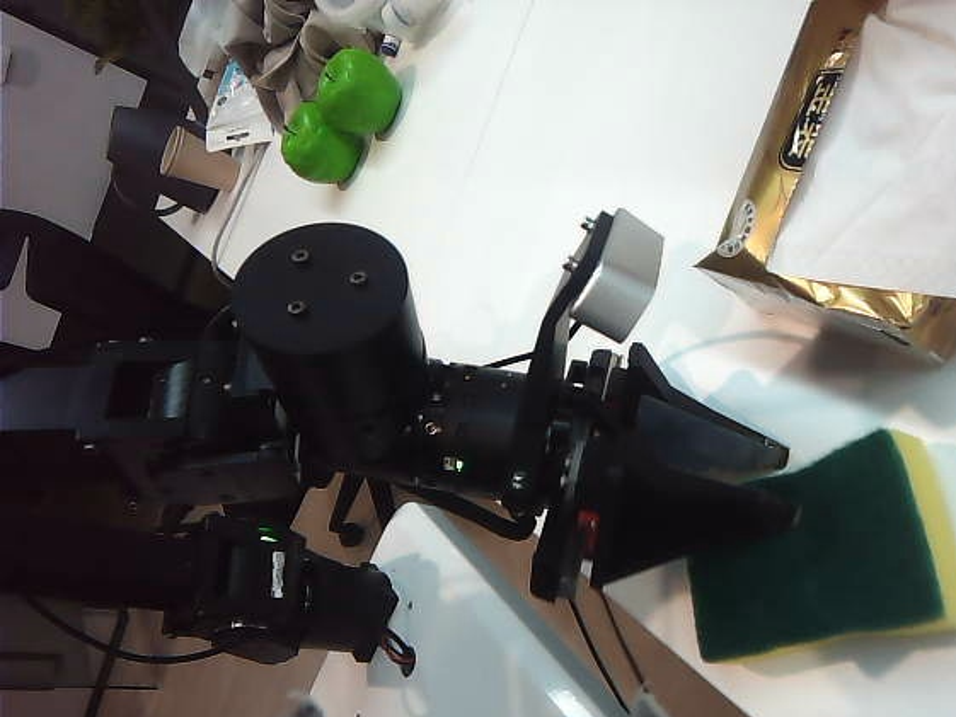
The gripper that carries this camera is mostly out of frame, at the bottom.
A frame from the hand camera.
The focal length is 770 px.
how much up/down does the arm need to go, in the gripper frame, to face the tissue pack straight on
[inches] up 0.3 inches
How far into the scene is the tissue pack, counting from the camera in inches? about 10.9 inches
Does the end effector have to travel left to line up with the tissue pack? (Y/N) N
